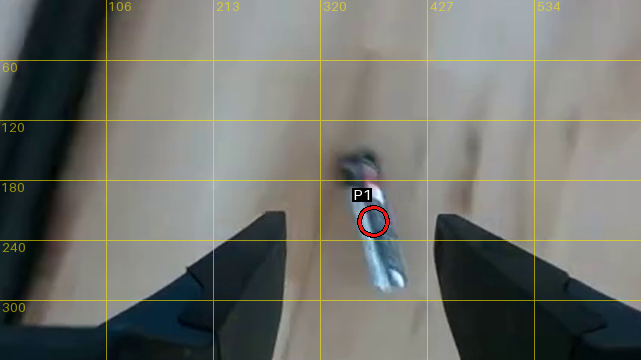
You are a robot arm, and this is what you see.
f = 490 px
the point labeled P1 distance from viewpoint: 18.1 cm
